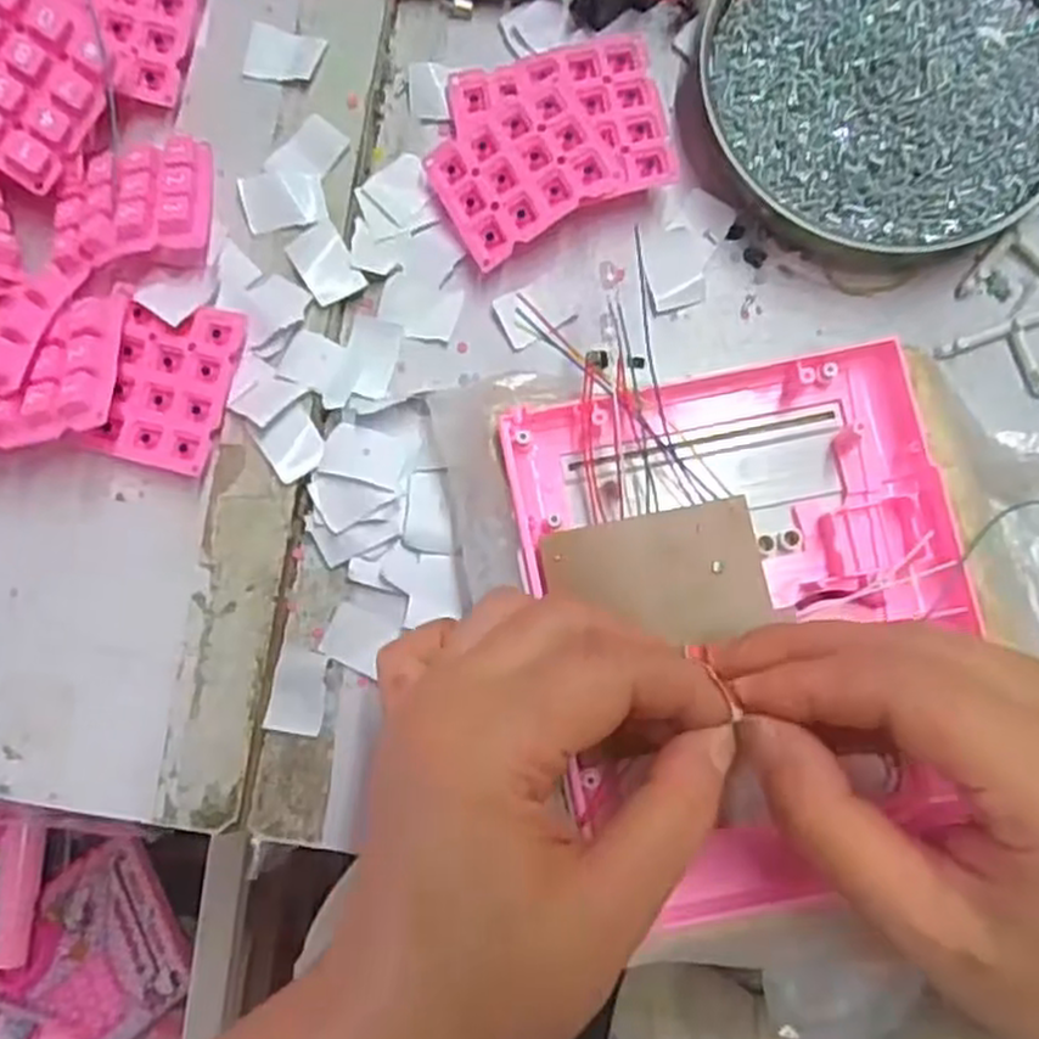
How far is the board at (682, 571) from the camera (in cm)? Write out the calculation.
Edges: (546, 591), (759, 549)
Real size ≈ 6.9 cm
Apparent size = √((759 - 546)² + (591 - 549)²) = 217 px
Focal length ≈ 880 px
Depth = focal length · real size / apparent size = 880 · 6.9 / 217 = 28.0 cm
